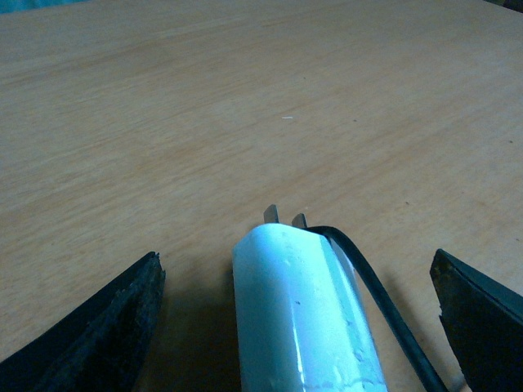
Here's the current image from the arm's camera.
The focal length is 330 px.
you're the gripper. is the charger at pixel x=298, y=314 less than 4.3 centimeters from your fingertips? Yes
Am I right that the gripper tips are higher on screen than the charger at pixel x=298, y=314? Yes
